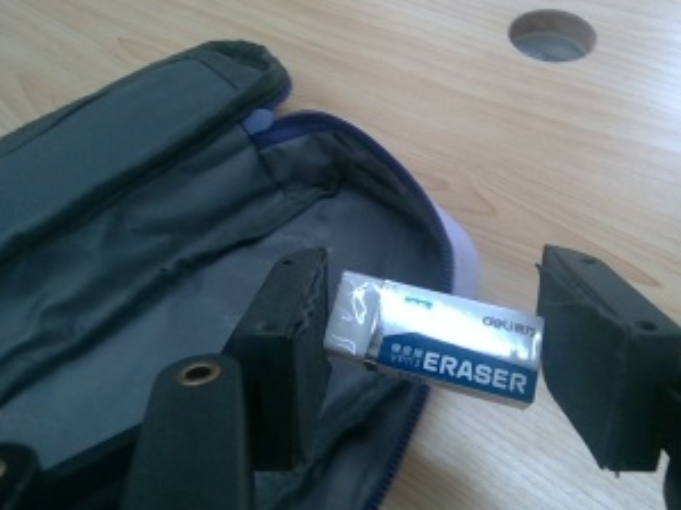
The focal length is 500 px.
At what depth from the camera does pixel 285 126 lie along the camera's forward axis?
8.39 inches

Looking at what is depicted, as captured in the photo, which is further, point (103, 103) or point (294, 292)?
point (103, 103)

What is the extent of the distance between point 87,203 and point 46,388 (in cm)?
6.9

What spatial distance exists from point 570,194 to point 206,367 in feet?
0.64

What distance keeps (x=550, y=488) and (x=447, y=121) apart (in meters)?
0.17

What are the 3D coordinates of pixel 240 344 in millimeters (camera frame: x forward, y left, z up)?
(69, 13, -12)

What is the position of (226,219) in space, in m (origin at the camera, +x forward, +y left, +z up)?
(0.219, 0.048, 0.015)

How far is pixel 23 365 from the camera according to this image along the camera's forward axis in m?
0.20

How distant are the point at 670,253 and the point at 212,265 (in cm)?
18.9

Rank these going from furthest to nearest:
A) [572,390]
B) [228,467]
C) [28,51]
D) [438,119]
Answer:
[28,51], [438,119], [572,390], [228,467]

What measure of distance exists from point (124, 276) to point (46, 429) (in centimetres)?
6.0

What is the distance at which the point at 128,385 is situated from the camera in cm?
18.6

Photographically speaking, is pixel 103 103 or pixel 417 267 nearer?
pixel 417 267

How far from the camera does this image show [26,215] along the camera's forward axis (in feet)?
0.66

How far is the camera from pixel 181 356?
0.19 meters

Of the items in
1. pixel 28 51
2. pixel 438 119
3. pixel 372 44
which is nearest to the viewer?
pixel 438 119

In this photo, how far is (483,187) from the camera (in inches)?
8.72

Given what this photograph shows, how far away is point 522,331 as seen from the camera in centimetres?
8.0

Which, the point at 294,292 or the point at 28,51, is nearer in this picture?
the point at 294,292

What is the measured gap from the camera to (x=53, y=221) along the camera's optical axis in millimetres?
196

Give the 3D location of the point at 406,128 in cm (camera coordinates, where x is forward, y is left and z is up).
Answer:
(24.7, -3.4, 6.3)

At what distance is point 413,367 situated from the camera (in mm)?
82
